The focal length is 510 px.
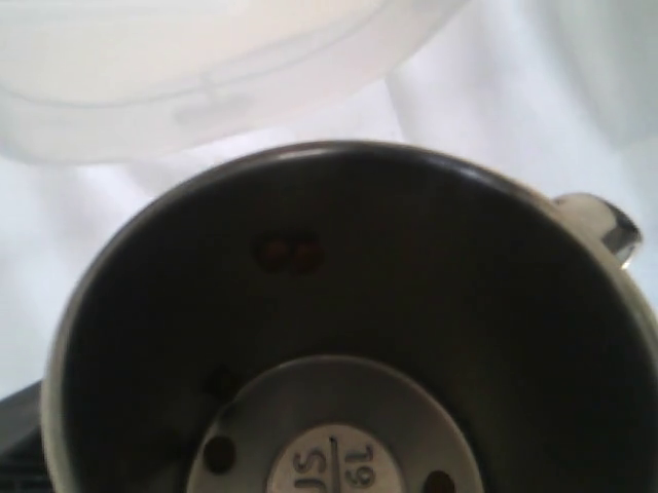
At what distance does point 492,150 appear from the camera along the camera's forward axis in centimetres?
52.6

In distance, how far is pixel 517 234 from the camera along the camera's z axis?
9.9 cm

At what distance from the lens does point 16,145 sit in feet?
1.684

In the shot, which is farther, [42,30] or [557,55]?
[557,55]

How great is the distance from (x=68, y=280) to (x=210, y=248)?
18.46 inches

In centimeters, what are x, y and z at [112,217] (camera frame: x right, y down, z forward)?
(-21.6, -0.9, 51.1)

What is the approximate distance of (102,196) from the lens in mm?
512

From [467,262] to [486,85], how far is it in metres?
0.470

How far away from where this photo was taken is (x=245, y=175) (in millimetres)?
100

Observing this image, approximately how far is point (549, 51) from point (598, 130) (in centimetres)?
9.7

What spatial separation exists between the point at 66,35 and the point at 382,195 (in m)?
0.367

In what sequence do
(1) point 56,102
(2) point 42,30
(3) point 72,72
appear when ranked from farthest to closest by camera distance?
(1) point 56,102, (3) point 72,72, (2) point 42,30

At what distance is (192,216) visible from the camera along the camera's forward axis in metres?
0.098

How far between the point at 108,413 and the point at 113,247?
0.092 feet

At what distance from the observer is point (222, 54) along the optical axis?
0.521 m

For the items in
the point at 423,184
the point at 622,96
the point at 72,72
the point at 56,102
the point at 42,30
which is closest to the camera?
the point at 423,184

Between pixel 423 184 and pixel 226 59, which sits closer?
pixel 423 184

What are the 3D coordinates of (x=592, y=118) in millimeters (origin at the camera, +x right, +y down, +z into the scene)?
(275, -111, 531)

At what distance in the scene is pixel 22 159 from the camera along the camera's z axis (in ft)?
1.683

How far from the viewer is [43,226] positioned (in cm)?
51.0

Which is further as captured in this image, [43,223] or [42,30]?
[43,223]

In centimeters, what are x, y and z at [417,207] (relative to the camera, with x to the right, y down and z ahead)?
(1.9, -0.4, 10.8)

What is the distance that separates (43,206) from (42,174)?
33mm
